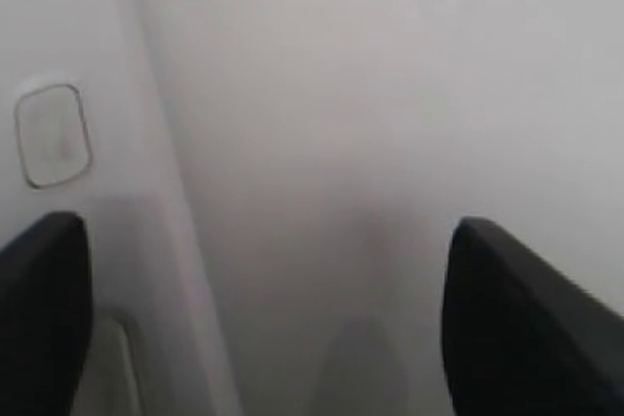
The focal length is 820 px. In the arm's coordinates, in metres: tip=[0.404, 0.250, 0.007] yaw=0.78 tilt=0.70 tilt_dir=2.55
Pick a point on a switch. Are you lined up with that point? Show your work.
Switch: pixel (50, 125)
Going straight down, the gripper lands at: (289, 331)
Offset right in the image: about -0.039 m
Offset up in the image: about 0.033 m
Image right, in the arm's axes = (cos(yaw), sin(yaw)) = (cos(0.78), sin(0.78)) = (0.711, 0.703)
Image up, in the arm's axes = (-sin(yaw), cos(yaw)) = (-0.703, 0.711)
Move = offset right * image right + offset up * image up = -0.039 * (0.711, 0.703) + 0.033 * (-0.703, 0.711) = (-0.051, -0.004) m
Goal = tip + move = (0.404, 0.250) + (-0.051, -0.004) = (0.353, 0.246) m
Distance to move = sqrt((-0.051)^2 + (-0.004)^2) = 0.051 m
Lined up (within 0.02 m)? 0.051 >= 0.02, so no
